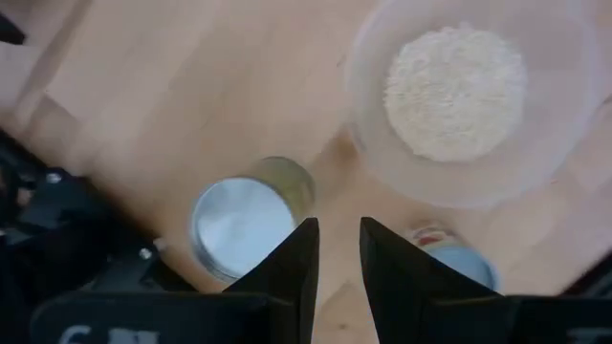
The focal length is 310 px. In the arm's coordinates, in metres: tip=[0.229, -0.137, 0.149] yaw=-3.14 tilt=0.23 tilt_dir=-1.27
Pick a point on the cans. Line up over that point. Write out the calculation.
Cans: at (242, 226)
Where the gripper would land: (333, 173)
Offset right in the image ~ -0.054 m
Offset up in the image ~ -0.020 m
Image right, in the arm's axes = (cos(yaw), sin(yaw)) = (cos(-3.14), sin(-3.14)) = (-1.000, -0.002)
Image up, in the arm's axes = (-sin(yaw), cos(yaw)) = (0.002, -1.000)
Move = offset right * image right + offset up * image up = -0.054 * (-1.000, -0.002) + (-0.020) * (0.002, -1.000) = (0.054, 0.020) m
New position = tip + move = (0.229, -0.137) + (0.054, 0.020) = (0.283, -0.117) m
Length of the move = sqrt(0.054**2 + 0.020**2) = 0.058 m
Lined up already (within 0.02 m)? 0.058 >= 0.02, so no
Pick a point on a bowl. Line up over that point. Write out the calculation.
Bowl: at (565, 143)
Where the gripper would land: (333, 173)
Offset right in the image ~ 0.179 m
Offset up in the image ~ 0.027 m
Image right, in the arm's axes = (cos(yaw), sin(yaw)) = (cos(-3.14), sin(-3.14)) = (-1.000, -0.002)
Image up, in the arm's axes = (-sin(yaw), cos(yaw)) = (0.002, -1.000)
Move = offset right * image right + offset up * image up = 0.179 * (-1.000, -0.002) + 0.027 * (0.002, -1.000) = (-0.179, -0.027) m
New position = tip + move = (0.229, -0.137) + (-0.179, -0.027) = (0.050, -0.164) m
Length of the move = sqrt((-0.179)**2 + (-0.027)**2) = 0.181 m
Lined up already (within 0.02 m)? 0.181 >= 0.02, so no
